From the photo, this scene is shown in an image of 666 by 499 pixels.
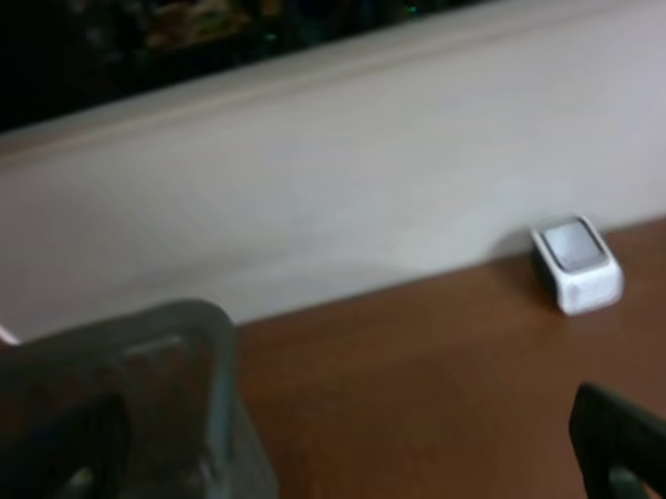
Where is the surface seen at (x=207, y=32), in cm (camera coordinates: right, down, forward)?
(-15.6, -27.1, 56.8)

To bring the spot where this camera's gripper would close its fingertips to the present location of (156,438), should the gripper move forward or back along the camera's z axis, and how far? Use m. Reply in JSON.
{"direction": "forward", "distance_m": 0.412}

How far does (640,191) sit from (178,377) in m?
0.736

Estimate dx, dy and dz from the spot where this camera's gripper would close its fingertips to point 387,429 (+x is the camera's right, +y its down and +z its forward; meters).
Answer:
(0.068, 0.199, 0.484)

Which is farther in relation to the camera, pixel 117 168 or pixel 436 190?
pixel 436 190

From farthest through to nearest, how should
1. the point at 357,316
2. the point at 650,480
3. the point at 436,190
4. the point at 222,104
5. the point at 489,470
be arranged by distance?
the point at 357,316 > the point at 436,190 > the point at 222,104 > the point at 489,470 > the point at 650,480

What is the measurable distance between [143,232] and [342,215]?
0.290 meters

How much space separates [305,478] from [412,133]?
1.532 feet

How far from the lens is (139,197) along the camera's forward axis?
0.630m

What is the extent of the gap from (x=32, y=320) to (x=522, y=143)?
0.820 metres

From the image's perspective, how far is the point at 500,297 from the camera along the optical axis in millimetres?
691

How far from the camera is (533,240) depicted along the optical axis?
2.192 feet

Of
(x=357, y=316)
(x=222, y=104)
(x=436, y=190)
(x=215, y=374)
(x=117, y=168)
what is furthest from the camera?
(x=357, y=316)

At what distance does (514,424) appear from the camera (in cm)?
54.1

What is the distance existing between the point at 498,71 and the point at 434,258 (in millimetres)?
310

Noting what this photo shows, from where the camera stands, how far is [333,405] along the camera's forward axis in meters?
0.624

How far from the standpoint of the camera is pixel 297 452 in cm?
58.6

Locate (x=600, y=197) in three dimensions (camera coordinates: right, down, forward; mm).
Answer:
(432, -84, 705)

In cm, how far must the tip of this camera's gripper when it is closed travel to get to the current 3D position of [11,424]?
49.9

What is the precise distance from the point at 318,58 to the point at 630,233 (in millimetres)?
580

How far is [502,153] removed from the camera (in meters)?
0.639

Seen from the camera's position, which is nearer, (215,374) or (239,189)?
(215,374)

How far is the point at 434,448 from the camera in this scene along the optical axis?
0.545 metres

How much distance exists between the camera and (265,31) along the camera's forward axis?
0.569 meters

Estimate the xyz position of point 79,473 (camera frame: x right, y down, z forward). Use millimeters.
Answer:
(-45, 40, 81)

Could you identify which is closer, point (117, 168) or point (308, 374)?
point (117, 168)

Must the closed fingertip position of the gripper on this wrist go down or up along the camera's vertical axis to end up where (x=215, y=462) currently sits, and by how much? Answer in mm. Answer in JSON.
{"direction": "down", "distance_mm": 104}
